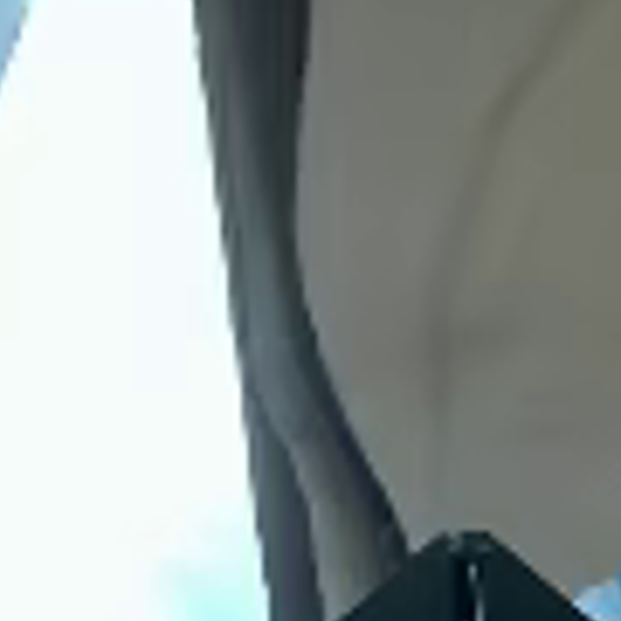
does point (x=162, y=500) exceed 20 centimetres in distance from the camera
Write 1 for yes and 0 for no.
1
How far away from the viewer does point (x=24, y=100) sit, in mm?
312
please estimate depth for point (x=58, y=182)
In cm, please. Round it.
32
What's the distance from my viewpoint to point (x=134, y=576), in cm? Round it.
34
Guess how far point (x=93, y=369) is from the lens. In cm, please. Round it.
33
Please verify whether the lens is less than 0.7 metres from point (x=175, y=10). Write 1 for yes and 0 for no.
1
